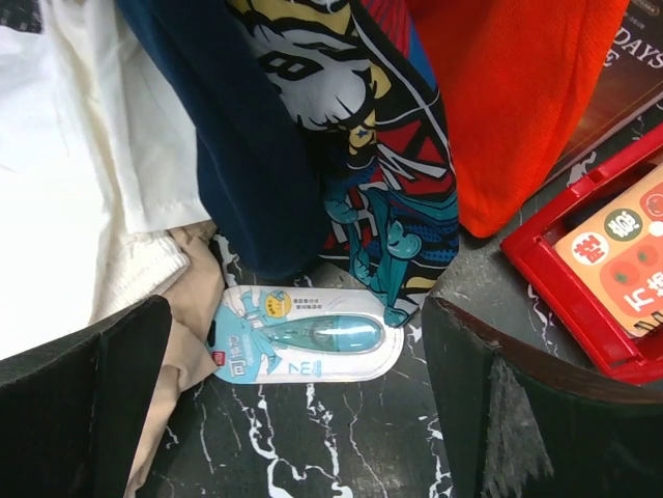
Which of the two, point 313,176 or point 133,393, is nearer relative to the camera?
point 133,393

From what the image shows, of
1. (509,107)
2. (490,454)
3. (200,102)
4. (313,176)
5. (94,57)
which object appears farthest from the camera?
(94,57)

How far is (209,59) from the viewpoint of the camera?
0.152 metres

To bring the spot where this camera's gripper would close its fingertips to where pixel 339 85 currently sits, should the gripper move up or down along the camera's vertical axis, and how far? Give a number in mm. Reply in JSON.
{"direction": "up", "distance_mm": 84}

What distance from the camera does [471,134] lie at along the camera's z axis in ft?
0.887

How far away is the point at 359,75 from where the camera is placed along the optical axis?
0.547 ft

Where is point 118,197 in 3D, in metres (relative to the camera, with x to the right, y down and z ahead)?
(-0.164, -0.040, 0.340)

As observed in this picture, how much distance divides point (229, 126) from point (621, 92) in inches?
12.24

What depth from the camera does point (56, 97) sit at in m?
0.336

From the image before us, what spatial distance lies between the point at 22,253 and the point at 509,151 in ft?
1.187

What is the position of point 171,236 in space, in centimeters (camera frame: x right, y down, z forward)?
(-13.1, -1.1, 36.1)

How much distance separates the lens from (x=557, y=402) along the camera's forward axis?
0.068 m

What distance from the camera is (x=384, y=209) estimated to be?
294 mm

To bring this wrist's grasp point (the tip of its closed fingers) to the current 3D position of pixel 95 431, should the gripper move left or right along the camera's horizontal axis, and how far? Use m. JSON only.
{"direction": "left", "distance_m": 0.039}

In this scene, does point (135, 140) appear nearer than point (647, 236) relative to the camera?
No

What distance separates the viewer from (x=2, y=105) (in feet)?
1.163

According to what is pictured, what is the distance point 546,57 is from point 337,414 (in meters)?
0.272

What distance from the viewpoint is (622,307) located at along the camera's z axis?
0.300 meters

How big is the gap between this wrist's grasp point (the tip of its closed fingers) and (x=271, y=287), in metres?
0.225

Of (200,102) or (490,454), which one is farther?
(200,102)

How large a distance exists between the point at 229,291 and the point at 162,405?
0.335ft

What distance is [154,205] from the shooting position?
0.343 m

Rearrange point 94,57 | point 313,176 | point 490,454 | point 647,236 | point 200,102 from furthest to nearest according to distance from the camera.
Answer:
1. point 94,57
2. point 647,236
3. point 313,176
4. point 200,102
5. point 490,454

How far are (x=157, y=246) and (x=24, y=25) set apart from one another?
13.69 inches

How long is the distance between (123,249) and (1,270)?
0.326ft

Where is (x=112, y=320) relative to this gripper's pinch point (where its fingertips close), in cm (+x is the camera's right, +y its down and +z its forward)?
(-4.5, 0.0, -3.2)

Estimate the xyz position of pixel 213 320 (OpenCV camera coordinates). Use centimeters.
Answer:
(-9.9, 5.9, 37.2)
